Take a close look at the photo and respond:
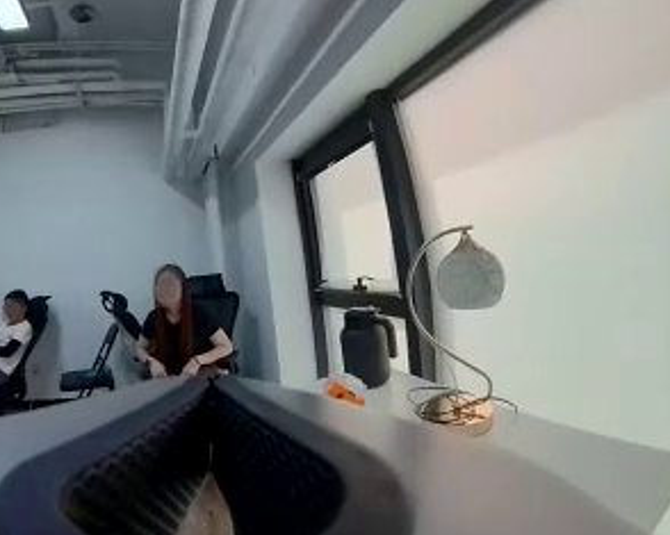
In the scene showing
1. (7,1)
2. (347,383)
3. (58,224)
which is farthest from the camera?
(58,224)

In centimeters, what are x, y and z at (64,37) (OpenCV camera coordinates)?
(-212.6, -191.4, 184.7)

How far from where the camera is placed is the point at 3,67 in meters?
1.543

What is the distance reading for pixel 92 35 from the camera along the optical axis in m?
1.977

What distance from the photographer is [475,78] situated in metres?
1.079

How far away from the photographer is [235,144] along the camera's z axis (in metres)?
2.276

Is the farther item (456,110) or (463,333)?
(463,333)

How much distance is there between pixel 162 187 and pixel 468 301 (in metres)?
2.804

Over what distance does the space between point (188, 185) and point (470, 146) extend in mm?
2470

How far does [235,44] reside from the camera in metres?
1.110

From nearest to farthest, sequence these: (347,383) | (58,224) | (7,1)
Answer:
1. (347,383)
2. (7,1)
3. (58,224)

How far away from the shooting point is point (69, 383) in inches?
77.48

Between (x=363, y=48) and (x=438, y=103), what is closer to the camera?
(x=363, y=48)

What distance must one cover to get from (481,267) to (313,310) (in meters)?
1.660

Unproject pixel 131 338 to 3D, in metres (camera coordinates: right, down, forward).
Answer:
(-1.436, 0.567, 2.211)

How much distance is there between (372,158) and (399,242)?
0.433 metres

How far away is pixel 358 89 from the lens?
1334mm

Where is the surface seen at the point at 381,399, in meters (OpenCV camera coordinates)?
(0.131, 0.345, 0.932)

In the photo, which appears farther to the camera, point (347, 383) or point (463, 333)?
point (463, 333)

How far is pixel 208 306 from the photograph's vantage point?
231.7cm

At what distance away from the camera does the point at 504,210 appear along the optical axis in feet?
3.655

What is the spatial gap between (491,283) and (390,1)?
2.627 ft

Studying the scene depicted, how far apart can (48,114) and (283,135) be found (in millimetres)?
2438
